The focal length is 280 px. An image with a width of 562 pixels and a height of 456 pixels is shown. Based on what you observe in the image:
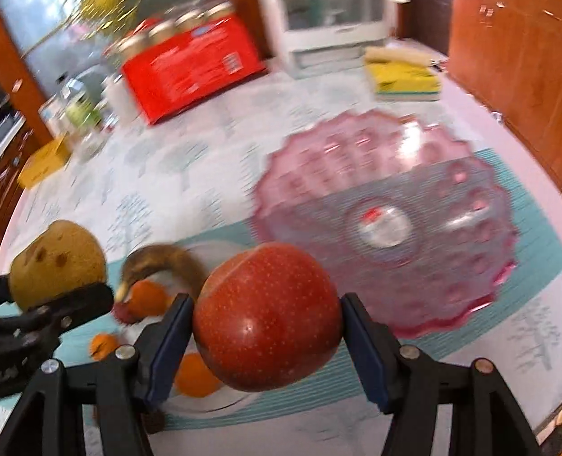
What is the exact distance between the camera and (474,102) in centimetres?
42.1

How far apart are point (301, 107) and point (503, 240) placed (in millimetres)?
393

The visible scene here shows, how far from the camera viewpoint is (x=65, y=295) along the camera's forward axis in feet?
0.330

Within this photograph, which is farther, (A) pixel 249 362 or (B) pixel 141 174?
(B) pixel 141 174

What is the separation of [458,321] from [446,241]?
0.120m

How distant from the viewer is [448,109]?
0.416m

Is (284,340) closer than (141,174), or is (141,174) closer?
(284,340)

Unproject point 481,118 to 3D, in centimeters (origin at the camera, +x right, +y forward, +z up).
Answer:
(38.7, 39.3, 20.7)

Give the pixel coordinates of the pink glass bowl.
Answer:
(392, 167)

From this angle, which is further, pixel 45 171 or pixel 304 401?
pixel 45 171

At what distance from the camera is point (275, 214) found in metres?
0.268

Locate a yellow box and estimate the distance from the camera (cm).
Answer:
(405,82), 40.6 cm

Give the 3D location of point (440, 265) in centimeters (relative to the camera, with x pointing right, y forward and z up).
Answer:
(16.4, 24.7, -3.9)

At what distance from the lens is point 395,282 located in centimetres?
25.3

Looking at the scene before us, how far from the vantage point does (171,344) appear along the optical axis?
0.270ft

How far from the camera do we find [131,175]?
43.9 centimetres

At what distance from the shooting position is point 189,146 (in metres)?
0.452

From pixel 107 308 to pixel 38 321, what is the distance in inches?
1.85

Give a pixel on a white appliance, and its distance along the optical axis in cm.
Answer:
(329, 23), 43.7 cm

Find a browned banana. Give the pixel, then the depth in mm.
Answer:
[171,264], 290 mm

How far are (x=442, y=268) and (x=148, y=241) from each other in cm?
36.3

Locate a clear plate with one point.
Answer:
(221, 401)

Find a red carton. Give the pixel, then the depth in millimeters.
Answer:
[194, 68], 476 millimeters
